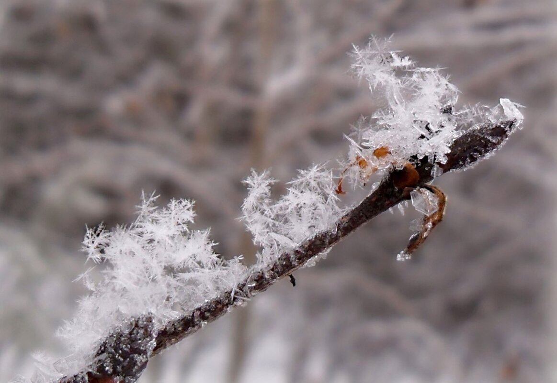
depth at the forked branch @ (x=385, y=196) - 7.6 centimetres.
